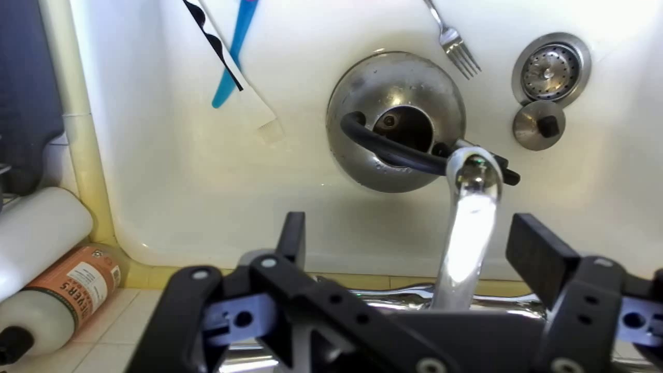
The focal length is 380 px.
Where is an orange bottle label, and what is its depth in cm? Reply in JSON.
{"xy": [81, 277], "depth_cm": 39.6}
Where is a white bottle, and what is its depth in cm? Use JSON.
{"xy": [52, 307], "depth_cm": 35.8}
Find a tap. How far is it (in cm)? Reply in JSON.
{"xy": [473, 169], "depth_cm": 22.0}
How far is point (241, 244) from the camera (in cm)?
50.0
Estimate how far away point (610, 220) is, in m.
0.55
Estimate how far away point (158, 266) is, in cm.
48.8
